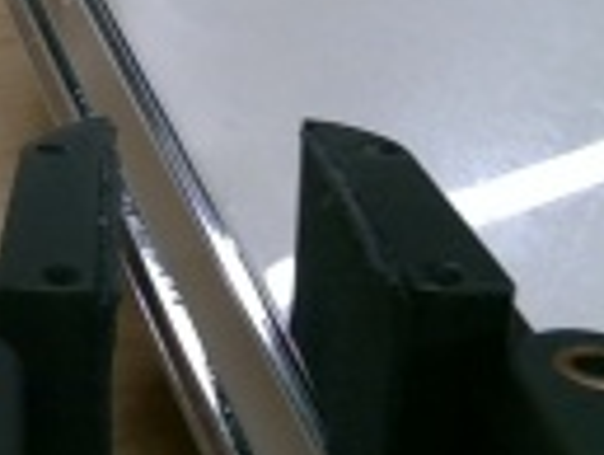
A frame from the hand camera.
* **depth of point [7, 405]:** 6.3 centimeters
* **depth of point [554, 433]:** 6.6 centimeters
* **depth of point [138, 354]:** 11.6 centimeters
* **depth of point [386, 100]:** 14.9 centimeters
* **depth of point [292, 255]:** 12.5 centimeters
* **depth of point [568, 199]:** 14.9 centimeters
